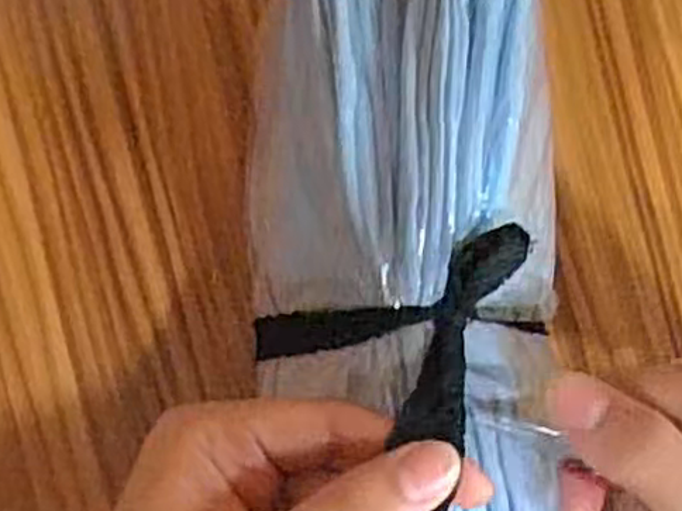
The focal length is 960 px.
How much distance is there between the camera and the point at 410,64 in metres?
0.298

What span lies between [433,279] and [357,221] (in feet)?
0.096

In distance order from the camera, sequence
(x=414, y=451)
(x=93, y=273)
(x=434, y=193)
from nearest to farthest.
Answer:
(x=414, y=451) → (x=434, y=193) → (x=93, y=273)

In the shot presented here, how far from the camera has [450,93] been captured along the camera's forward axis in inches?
11.66

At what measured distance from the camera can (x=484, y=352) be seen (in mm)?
293

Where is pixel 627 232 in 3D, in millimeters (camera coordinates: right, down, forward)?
(154, -12, 508)

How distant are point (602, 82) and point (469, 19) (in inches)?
9.53

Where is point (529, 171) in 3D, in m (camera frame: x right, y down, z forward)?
(0.063, -0.028, 0.324)

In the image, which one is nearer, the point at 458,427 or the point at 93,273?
the point at 458,427

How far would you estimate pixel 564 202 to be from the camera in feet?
1.664

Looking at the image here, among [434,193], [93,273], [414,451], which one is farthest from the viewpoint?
[93,273]

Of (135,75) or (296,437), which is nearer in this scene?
(296,437)

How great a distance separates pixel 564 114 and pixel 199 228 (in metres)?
0.200

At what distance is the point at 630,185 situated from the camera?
1.680ft

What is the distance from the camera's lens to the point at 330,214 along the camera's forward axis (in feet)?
1.015

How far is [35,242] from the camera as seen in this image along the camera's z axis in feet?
1.595

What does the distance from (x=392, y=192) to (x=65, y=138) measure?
0.252 meters

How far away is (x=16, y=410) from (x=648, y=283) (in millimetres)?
327

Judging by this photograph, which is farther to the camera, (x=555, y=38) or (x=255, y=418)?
(x=555, y=38)

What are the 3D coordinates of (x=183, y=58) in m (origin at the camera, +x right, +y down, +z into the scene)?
(-0.077, -0.098, 0.504)

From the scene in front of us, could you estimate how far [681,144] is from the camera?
0.516 meters

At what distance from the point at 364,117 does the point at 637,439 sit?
0.416ft

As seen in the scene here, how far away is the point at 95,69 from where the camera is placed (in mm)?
500
